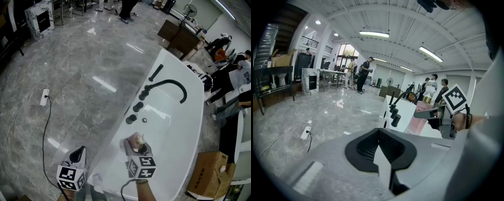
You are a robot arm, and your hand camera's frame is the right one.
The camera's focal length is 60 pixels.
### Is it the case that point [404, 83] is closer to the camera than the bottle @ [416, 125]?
No.

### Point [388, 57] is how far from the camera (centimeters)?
About 408.2 centimeters.

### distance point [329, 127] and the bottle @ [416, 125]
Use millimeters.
About 1130 millimeters.

